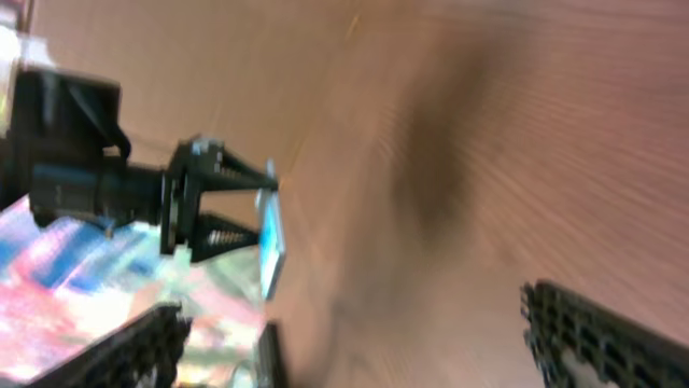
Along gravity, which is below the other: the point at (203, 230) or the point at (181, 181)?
the point at (203, 230)
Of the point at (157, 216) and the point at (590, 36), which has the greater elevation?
the point at (157, 216)
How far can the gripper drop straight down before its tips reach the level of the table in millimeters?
~197 millimeters
